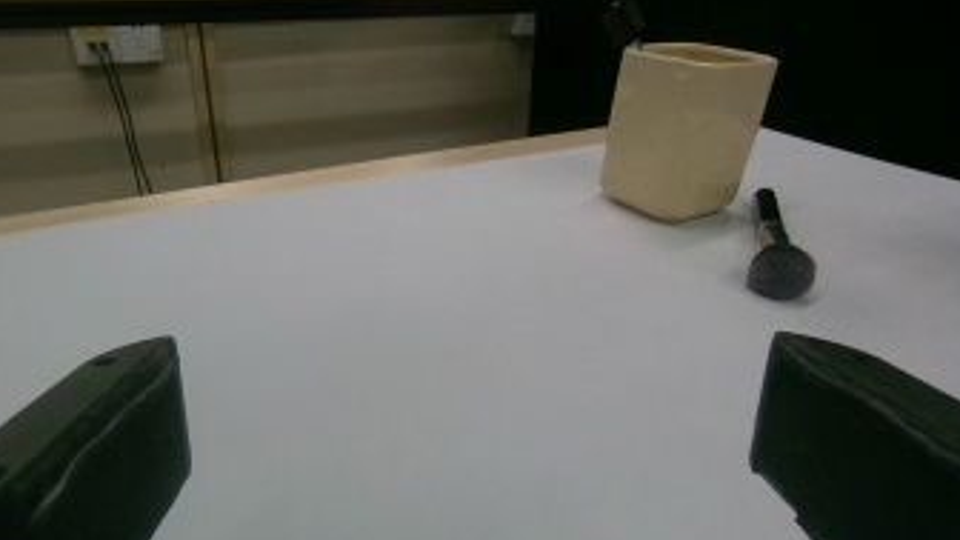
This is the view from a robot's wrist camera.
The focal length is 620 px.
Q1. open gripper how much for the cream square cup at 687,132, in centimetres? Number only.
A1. 9.5

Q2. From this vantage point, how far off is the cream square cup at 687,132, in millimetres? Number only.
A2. 402

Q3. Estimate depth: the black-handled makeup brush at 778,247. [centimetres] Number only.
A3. 35.1

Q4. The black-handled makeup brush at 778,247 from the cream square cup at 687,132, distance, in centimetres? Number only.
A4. 9.9

